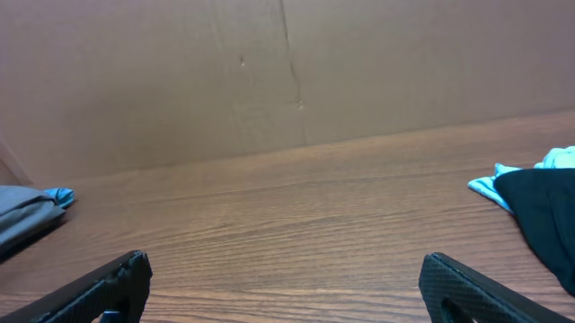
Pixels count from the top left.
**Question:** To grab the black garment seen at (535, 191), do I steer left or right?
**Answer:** Right

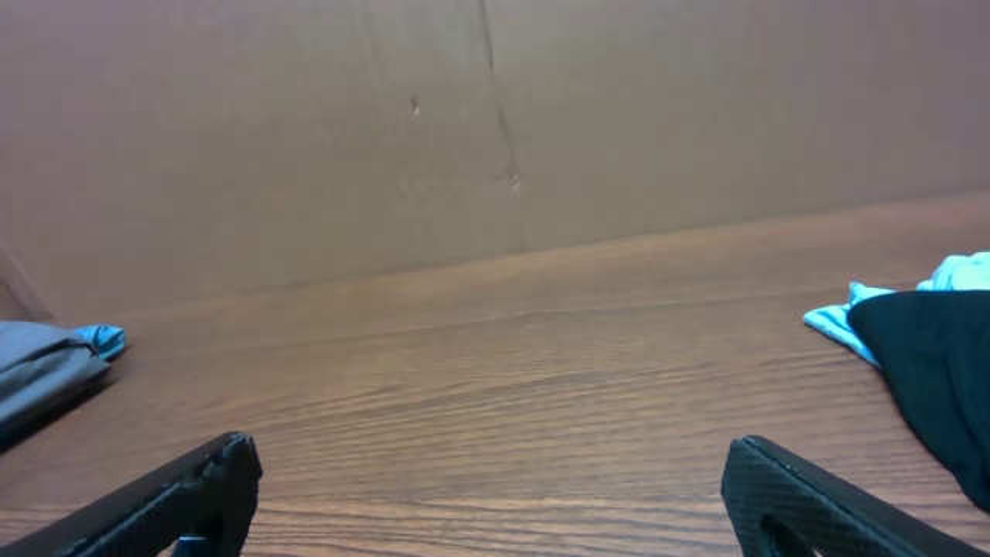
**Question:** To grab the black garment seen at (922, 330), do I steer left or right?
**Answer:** Right

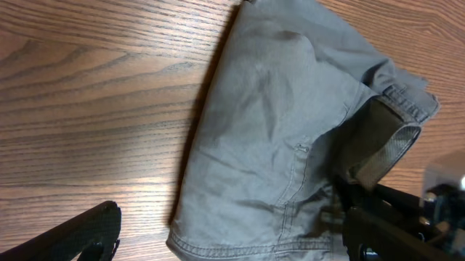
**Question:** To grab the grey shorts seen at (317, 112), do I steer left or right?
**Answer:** Right

